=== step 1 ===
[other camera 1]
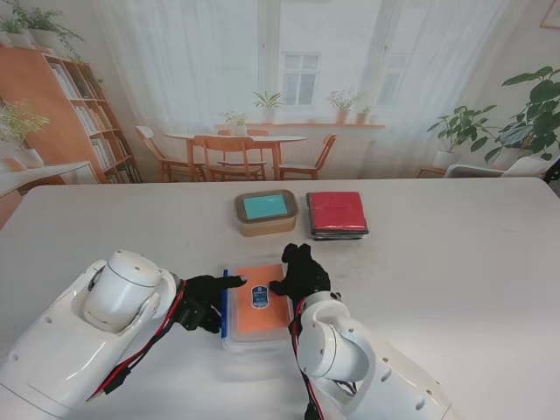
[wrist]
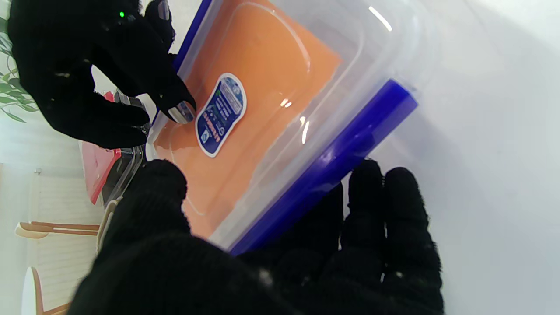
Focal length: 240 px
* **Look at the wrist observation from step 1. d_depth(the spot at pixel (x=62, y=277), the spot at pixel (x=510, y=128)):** 0.317m.
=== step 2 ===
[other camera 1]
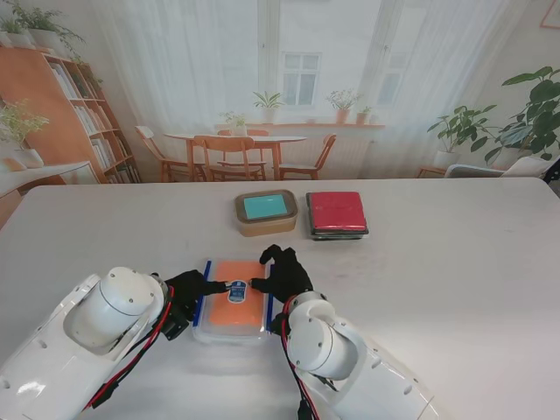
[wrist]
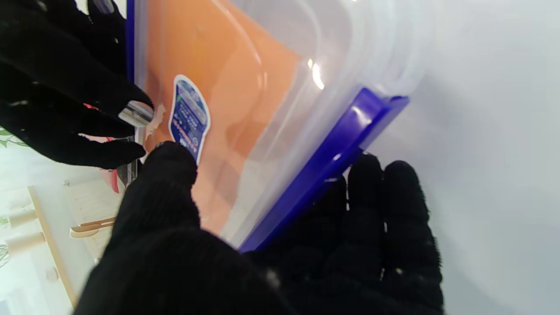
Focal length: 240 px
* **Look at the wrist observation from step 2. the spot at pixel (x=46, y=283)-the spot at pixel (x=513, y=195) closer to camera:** The spot at pixel (x=513, y=195).
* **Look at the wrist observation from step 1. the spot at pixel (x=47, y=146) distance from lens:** 0.595m.
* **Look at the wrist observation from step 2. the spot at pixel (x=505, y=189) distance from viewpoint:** 0.115m.
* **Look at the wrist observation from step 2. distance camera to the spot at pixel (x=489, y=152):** 0.115m.
